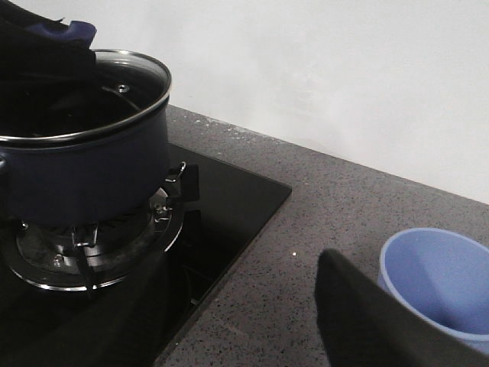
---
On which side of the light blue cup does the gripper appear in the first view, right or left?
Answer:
left
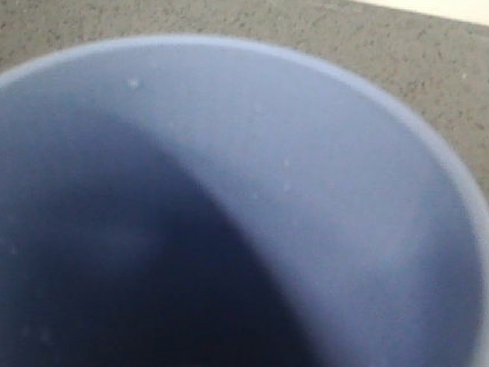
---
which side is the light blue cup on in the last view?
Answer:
left
